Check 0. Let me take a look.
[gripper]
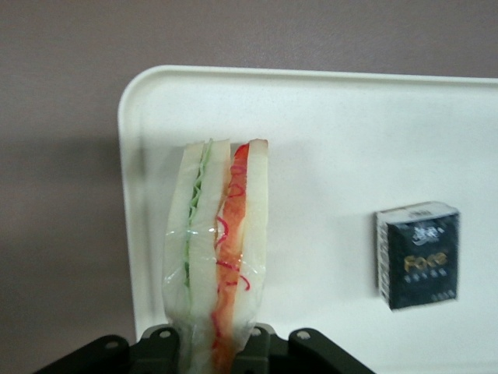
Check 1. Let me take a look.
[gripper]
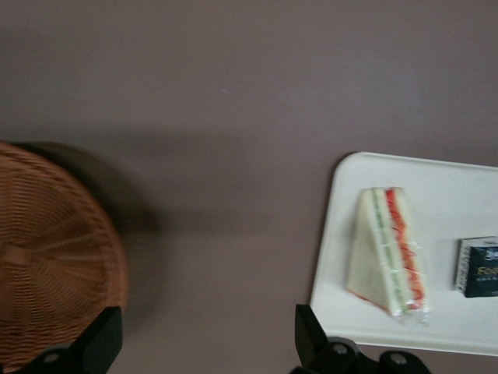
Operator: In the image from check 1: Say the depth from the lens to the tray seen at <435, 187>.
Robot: 378 millimeters
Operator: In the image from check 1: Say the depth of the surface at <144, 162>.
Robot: 367 millimeters
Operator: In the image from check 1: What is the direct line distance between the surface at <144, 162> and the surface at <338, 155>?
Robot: 235 millimeters
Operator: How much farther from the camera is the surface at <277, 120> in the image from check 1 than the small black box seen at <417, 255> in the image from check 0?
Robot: 133 millimeters
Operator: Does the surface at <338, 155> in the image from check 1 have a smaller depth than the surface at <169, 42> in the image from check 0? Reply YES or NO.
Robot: NO
